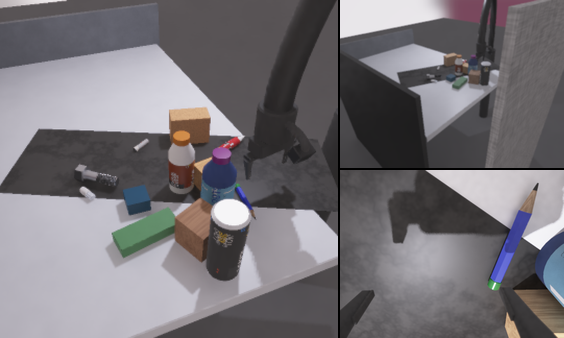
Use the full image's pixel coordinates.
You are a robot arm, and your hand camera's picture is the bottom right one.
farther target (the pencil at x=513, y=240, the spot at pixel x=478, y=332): The spot at pixel x=478, y=332
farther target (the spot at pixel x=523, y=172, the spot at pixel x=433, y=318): The spot at pixel x=433, y=318
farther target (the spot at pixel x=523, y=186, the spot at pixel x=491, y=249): The spot at pixel x=491, y=249
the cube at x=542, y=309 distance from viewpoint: 130 mm
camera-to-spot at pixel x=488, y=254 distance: 140 mm
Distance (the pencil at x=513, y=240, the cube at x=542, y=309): 62 mm
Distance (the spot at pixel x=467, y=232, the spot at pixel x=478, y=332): 118 mm
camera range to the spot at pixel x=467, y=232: 133 mm
